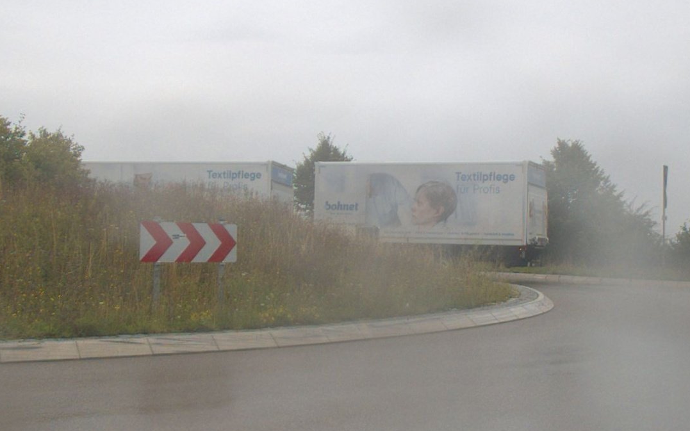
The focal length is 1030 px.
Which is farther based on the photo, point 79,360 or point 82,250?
point 82,250

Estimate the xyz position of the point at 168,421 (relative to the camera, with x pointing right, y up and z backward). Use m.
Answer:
(-1.31, -1.46, -7.76)

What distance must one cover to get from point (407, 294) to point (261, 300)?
3.16 metres

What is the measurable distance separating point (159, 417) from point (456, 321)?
745 cm

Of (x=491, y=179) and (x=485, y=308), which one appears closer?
(x=485, y=308)

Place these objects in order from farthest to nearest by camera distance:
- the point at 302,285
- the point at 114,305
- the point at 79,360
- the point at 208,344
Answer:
the point at 302,285
the point at 114,305
the point at 208,344
the point at 79,360

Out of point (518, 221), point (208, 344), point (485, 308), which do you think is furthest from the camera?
point (518, 221)

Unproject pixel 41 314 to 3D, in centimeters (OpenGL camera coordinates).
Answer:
(-366, -114, -1269)

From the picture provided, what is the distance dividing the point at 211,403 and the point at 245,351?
324cm

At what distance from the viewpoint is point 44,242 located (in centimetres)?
1327

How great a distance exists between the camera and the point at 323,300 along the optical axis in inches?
593

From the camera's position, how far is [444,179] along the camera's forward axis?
33.0 m

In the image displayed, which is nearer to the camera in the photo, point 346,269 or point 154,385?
point 154,385

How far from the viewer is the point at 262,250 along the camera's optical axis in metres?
17.5

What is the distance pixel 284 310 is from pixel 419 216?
64.8ft

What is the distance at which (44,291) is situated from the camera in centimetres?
1325

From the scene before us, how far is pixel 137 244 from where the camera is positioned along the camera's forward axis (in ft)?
44.0

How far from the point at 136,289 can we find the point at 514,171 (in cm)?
2025

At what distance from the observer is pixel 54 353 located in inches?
427

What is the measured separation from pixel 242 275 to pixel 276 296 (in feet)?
7.08

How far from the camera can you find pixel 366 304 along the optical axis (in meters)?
14.7

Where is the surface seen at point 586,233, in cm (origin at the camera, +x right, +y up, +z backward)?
(982, -69, -4165)

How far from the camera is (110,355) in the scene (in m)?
11.1
